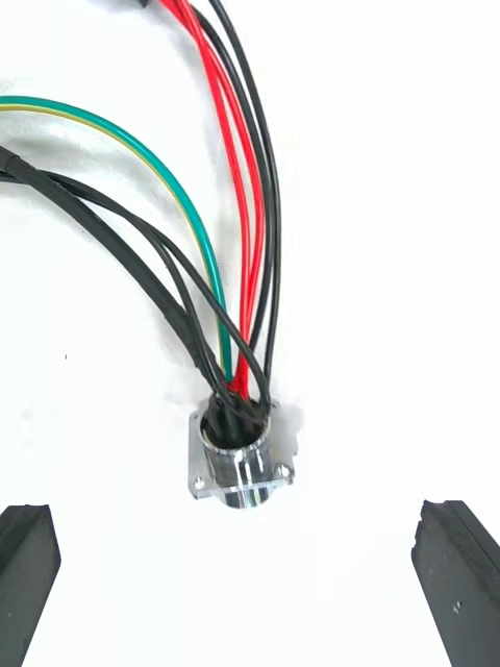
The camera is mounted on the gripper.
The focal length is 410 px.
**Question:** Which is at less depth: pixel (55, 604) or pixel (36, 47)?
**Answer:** Pixel (36, 47).

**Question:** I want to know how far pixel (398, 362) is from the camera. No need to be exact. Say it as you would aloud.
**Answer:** Fourteen centimetres.

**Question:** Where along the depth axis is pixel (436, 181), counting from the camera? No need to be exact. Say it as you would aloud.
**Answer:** Twelve centimetres.

